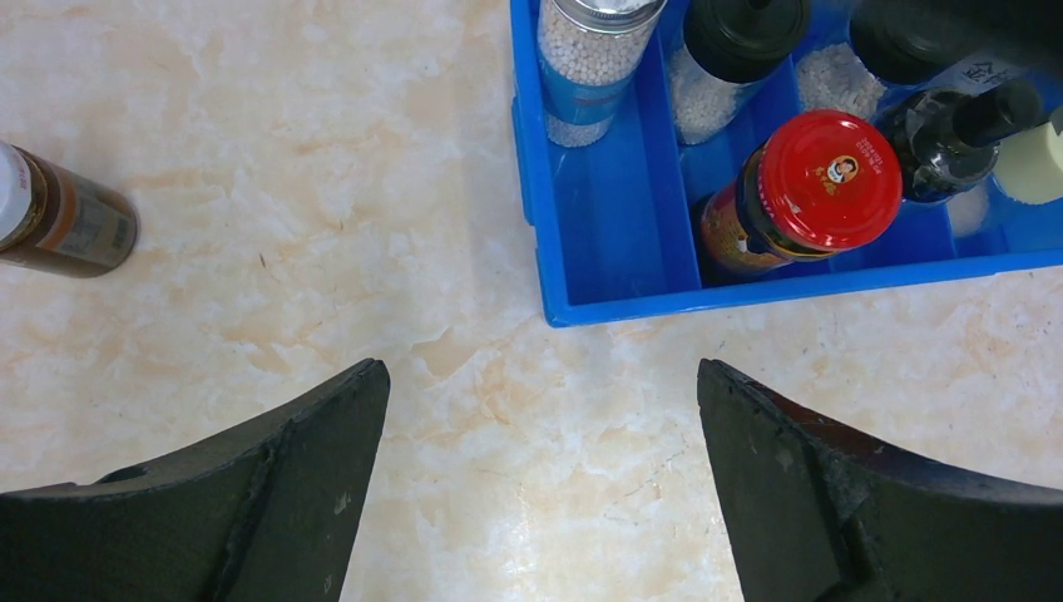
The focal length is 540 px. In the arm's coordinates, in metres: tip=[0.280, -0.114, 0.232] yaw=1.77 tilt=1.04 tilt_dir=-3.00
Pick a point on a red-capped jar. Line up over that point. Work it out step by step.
Red-capped jar: pixel (806, 206)
Going straight down, the gripper lands at: (512, 383)
Offset right in the image ≈ 0.125 m
Offset up in the image ≈ 0.076 m
Image right, in the arm's axes = (cos(yaw), sin(yaw)) = (cos(1.77), sin(1.77)) = (-0.198, 0.980)
Image up, in the arm's axes = (-sin(yaw), cos(yaw)) = (-0.980, -0.198)
Move = offset right × image right + offset up × image up = 0.125 × (-0.198, 0.980) + 0.076 × (-0.980, -0.198) = (-0.099, 0.107) m
Goal = tip + move = (0.280, -0.114) + (-0.099, 0.107) = (0.181, -0.007) m
Length of the move = √((-0.099)² + 0.107²) = 0.146 m
Lined up before moving (within 0.02 m)? 0.146 ≥ 0.02, so no
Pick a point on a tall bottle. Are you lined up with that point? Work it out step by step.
Tall bottle: pixel (947, 128)
Going straight down, the gripper lands at: (512, 383)
Offset right in the image ≈ 0.214 m
Offset up in the image ≈ 0.124 m
Image right, in the arm's axes = (cos(yaw), sin(yaw)) = (cos(1.77), sin(1.77)) = (-0.198, 0.980)
Image up, in the arm's axes = (-sin(yaw), cos(yaw)) = (-0.980, -0.198)
Move = offset right × image right + offset up × image up = 0.214 × (-0.198, 0.980) + 0.124 × (-0.980, -0.198) = (-0.164, 0.185) m
Goal = tip + move = (0.280, -0.114) + (-0.164, 0.185) = (0.116, 0.071) m
Length of the move = √((-0.164)² + 0.185²) = 0.247 m
Lined up (within 0.02 m)? 0.247 ≥ 0.02, so no
